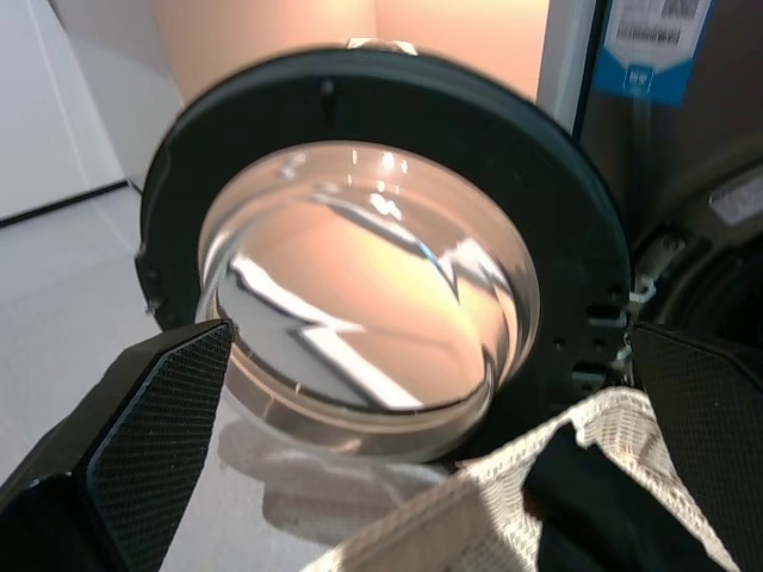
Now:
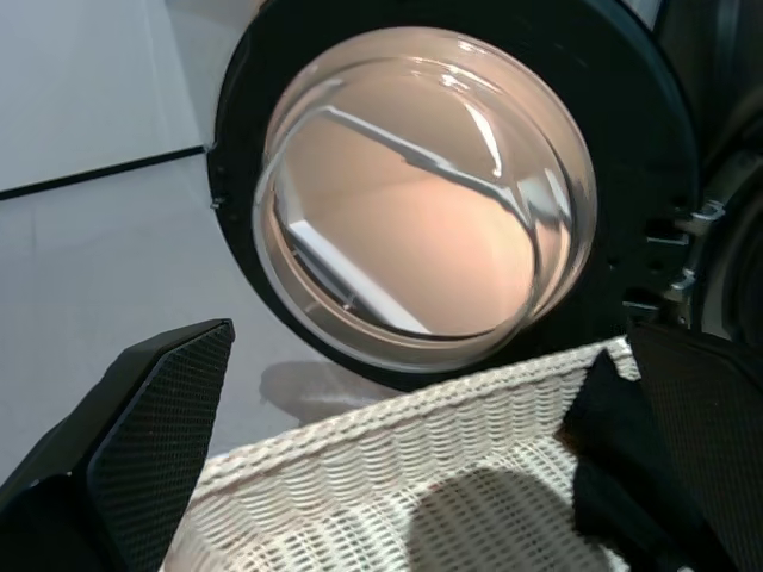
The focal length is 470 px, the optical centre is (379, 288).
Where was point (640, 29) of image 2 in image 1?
[566, 140]
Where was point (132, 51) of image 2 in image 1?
[34, 87]
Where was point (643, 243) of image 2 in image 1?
[585, 324]
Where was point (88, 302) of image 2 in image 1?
[17, 374]
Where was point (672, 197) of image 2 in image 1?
[609, 286]
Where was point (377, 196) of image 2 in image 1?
[323, 311]
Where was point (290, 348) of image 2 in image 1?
hidden
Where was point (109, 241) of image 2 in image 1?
[32, 299]
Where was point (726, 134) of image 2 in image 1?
[651, 221]
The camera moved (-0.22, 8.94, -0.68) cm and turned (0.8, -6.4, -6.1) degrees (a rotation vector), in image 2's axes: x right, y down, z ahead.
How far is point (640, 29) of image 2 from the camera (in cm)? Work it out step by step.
In image 1: (566, 140)
Lens distortion: small
Corrected for the turn = (566, 140) rotated by (-0.8, 6.4, 6.1) degrees = (644, 164)
Shift in y = 164 - 29 = 135 px
Pixels from centre = 164 - 288 = -124 px
Depth = (focal length * move down - pixels from centre * move ahead) / shift = (470 * 8.94 - (-124) * (-0.68)) / 135 = (4201.8 - 84.32) / 135 = 4117.48 / 135 = 30.5 cm
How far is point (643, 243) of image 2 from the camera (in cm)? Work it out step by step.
In image 1: (585, 324)
Lens distortion: small
Corrected for the turn = (585, 324) rotated by (-0.8, 6.4, 6.1) degrees = (646, 359)
Shift in y = 359 - 243 = 116 px
Pixels from centre = 359 - 288 = 71 px
Depth = (focal length * move down - pixels from centre * move ahead) / shift = (470 * 8.94 - 71 * (-0.68)) / 116 = (4201.8 - (-48.28)) / 116 = 4250.08 / 116 = 36.6 cm
